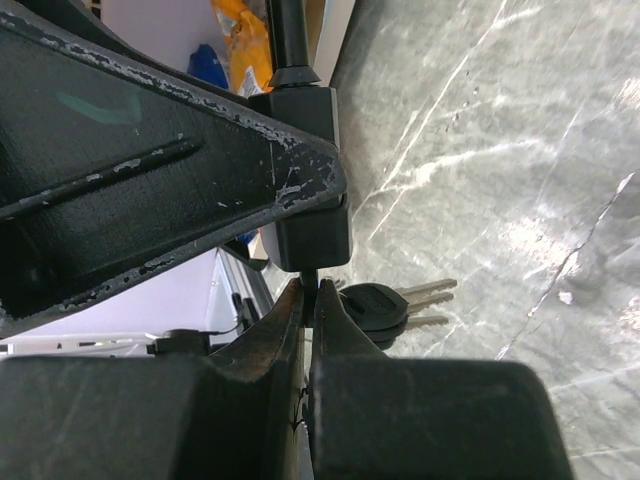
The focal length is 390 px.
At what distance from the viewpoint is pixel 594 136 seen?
0.577 feet

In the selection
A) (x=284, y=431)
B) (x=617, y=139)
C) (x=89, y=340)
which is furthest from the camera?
(x=89, y=340)

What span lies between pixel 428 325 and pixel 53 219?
0.227 meters

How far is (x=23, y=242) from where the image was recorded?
8.7cm

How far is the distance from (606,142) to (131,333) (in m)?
0.851

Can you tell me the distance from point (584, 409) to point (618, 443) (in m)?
0.016

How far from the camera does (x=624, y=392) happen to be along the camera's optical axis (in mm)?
163

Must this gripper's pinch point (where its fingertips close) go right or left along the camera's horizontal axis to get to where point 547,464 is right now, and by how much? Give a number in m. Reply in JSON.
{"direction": "right", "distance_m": 0.022}

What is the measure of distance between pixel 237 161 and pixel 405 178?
0.213 m

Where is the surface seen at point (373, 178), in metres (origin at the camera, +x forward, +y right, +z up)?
(0.326, 0.038, 0.049)

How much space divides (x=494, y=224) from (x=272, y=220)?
0.164 m

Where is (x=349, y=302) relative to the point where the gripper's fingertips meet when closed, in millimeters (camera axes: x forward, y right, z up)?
(6, 14, -7)

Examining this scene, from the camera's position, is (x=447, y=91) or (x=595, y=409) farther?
(x=447, y=91)

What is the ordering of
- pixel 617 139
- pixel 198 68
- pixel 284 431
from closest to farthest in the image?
pixel 284 431
pixel 617 139
pixel 198 68

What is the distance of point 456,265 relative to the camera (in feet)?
0.804

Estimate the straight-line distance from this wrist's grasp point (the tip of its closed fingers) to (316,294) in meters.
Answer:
0.024

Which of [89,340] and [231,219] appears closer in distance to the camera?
[231,219]

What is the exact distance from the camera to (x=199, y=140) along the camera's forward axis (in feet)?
0.297

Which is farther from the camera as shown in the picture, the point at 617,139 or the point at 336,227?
the point at 617,139

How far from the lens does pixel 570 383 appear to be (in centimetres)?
18.3

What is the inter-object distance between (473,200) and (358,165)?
0.433 ft

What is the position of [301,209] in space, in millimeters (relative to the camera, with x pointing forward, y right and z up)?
(99, -7, 7)

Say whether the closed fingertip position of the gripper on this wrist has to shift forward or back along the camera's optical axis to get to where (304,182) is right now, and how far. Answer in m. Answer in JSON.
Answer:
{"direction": "back", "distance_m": 0.052}

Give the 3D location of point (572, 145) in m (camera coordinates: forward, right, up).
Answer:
(0.184, 0.116, 0.044)

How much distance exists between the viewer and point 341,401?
3.2cm

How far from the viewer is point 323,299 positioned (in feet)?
0.386

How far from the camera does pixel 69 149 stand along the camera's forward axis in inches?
3.36
